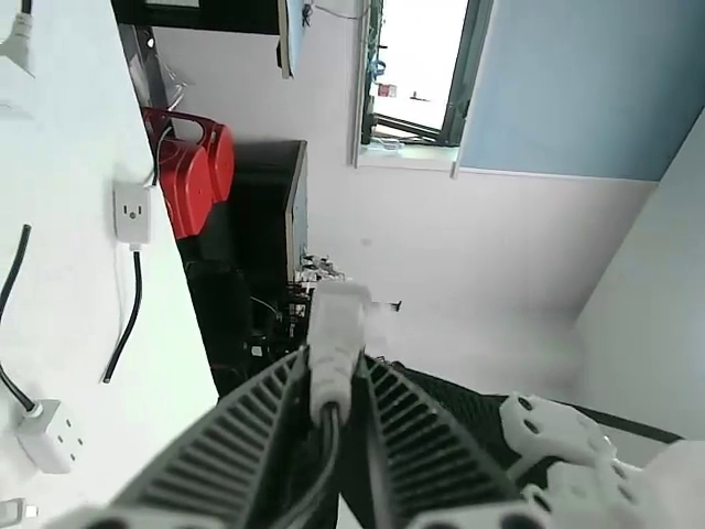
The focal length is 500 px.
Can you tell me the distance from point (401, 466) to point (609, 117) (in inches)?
92.57

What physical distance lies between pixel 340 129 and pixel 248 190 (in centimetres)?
48.1

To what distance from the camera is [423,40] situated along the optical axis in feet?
6.44

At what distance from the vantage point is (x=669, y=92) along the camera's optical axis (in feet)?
6.59

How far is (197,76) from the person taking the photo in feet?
6.52

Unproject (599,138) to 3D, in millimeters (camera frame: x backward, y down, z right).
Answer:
(-2146, -534, 1070)

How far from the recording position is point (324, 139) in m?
2.19

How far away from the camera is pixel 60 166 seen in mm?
416

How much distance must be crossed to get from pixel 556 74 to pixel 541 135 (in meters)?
0.26

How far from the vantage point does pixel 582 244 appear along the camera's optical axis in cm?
267.2

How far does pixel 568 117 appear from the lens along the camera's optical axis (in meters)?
2.08

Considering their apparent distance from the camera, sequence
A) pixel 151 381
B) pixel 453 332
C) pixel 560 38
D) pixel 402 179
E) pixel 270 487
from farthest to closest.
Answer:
pixel 453 332 → pixel 402 179 → pixel 560 38 → pixel 151 381 → pixel 270 487

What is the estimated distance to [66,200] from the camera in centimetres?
42.1

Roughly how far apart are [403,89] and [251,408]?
2163 millimetres

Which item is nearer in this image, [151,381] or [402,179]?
[151,381]

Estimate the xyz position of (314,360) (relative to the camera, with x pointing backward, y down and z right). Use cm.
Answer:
(-11.3, 2.2, -0.8)

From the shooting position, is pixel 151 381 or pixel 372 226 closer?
pixel 151 381

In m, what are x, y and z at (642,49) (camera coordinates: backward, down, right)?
(-1.888, -0.811, 1.109)

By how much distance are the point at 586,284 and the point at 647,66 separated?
131.6 cm

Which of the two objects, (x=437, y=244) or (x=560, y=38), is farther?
(x=437, y=244)

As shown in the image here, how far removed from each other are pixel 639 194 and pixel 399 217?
3.874ft

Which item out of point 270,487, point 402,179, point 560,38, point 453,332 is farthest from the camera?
point 453,332

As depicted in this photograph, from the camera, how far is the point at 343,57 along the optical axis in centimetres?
194.3
